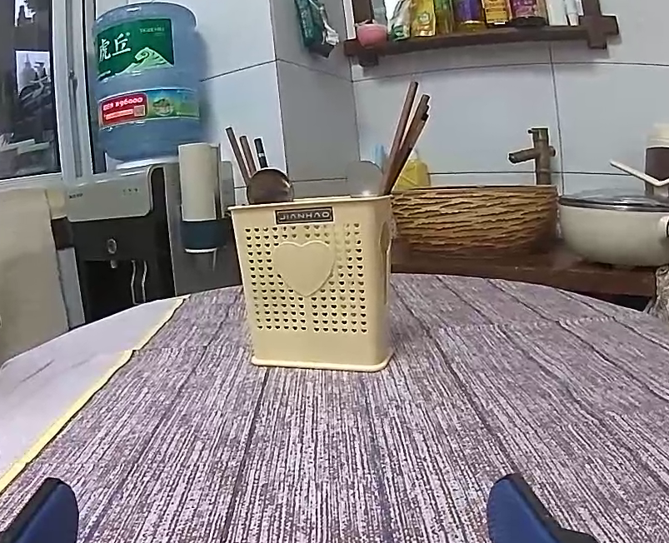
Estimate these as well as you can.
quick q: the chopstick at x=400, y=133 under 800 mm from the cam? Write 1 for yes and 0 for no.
1
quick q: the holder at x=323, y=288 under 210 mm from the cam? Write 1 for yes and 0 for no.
0
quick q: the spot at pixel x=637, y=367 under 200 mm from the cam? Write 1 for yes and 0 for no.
0
